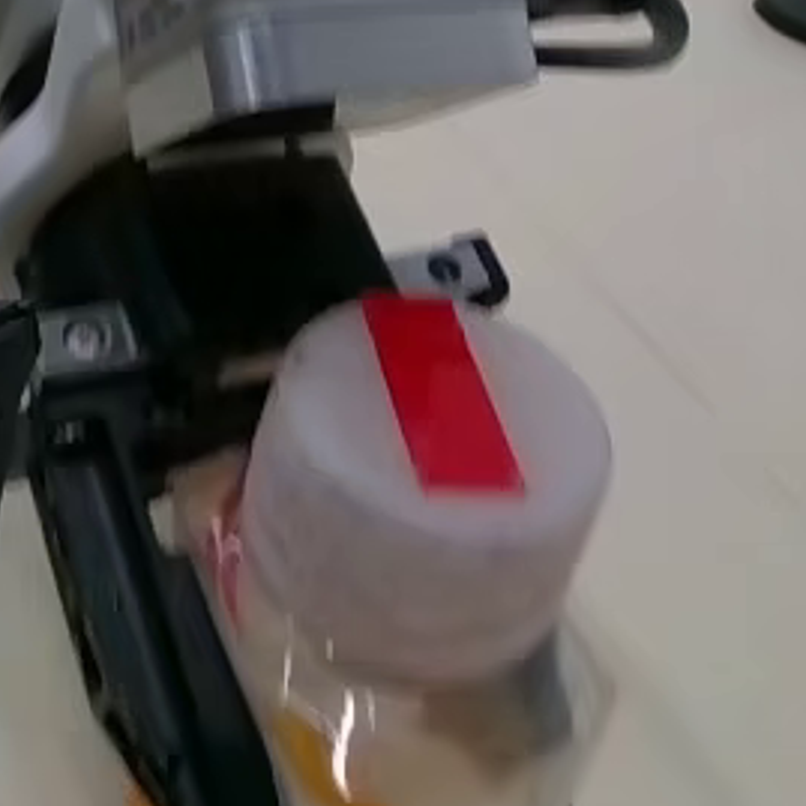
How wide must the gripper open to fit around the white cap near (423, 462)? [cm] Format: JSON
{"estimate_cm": 3.7}

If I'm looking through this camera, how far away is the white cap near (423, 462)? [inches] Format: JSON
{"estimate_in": 4.9}

